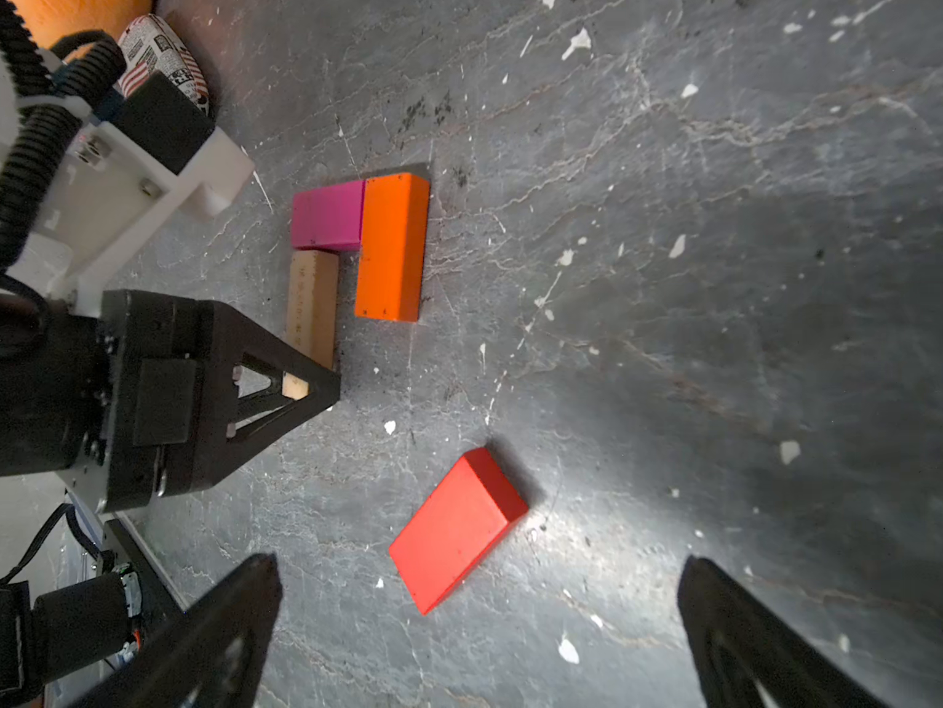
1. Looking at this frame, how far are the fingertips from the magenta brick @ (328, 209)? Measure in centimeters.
approximately 17.9cm
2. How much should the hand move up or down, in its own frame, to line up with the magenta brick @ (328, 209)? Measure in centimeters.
5.0cm up
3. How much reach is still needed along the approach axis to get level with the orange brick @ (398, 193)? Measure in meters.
approximately 0.125m
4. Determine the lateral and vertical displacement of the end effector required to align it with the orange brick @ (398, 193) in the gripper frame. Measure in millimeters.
40mm left, 60mm up
